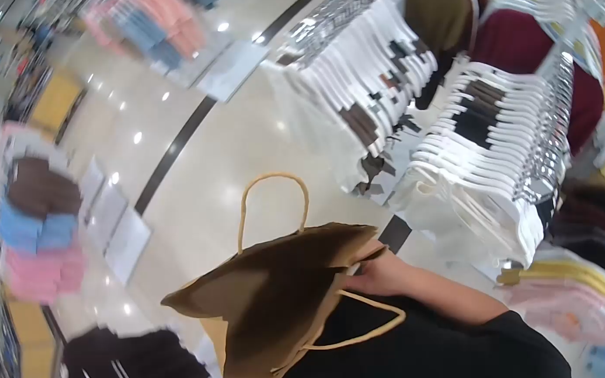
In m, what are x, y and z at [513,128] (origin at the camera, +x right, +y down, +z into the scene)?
(0.422, -0.132, 0.408)

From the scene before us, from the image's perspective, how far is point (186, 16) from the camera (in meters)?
1.256

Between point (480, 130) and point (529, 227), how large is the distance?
0.750 ft

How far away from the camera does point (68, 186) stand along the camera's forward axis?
4.105 feet

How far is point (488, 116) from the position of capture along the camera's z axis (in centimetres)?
46.6

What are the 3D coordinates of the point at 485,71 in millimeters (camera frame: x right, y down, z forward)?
(445, -301, 500)

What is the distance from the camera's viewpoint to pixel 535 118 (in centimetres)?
37.2

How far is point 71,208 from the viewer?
1.255 meters

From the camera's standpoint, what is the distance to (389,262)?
1.190 ft

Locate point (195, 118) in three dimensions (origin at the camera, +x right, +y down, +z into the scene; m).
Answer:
(-0.916, -0.616, 2.137)

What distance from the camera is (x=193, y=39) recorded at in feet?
4.742

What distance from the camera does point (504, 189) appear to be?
37.1cm

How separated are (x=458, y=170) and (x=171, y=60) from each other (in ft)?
5.924

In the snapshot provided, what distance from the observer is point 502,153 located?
1.329ft
